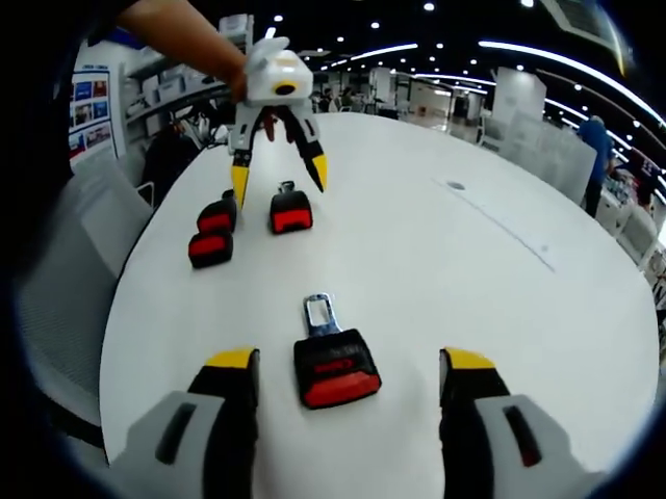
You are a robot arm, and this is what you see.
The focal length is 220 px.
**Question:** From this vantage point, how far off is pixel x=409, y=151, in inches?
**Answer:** 22.2 in

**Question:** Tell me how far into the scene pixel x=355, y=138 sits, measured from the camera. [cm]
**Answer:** 66.9 cm

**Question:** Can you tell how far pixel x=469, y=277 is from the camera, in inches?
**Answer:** 8.0 in

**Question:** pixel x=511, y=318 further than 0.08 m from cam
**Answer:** Yes

